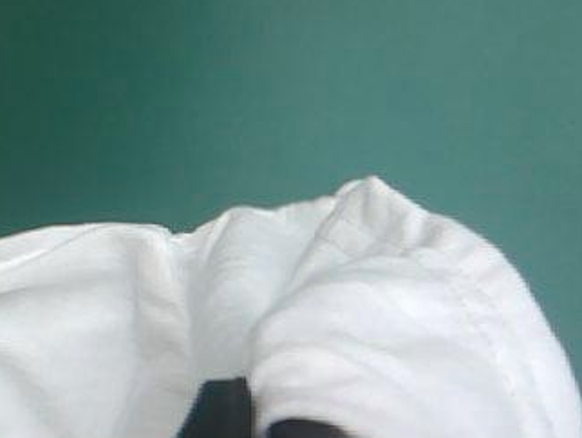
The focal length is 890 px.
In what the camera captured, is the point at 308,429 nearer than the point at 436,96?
Yes

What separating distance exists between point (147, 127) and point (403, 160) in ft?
0.27

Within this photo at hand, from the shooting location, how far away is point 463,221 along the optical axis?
27.8cm

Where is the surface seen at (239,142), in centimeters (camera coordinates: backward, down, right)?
(-28.6, -2.5, -1.7)

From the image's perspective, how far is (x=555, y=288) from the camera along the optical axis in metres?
0.27

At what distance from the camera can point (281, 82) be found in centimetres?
29.0

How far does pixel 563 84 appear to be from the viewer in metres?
0.29

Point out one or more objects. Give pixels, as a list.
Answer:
- T-shirt [367,270]

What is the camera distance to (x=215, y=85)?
29.1 centimetres

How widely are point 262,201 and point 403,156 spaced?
47mm

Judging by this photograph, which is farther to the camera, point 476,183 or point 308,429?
point 476,183

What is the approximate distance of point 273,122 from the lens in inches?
11.31

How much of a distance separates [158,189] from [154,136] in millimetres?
18

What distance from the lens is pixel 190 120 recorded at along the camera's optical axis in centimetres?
28.8

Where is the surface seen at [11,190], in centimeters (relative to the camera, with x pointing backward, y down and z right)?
(-28.4, -0.9, -9.0)

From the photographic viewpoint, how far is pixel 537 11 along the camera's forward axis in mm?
293

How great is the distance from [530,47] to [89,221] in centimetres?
15.1
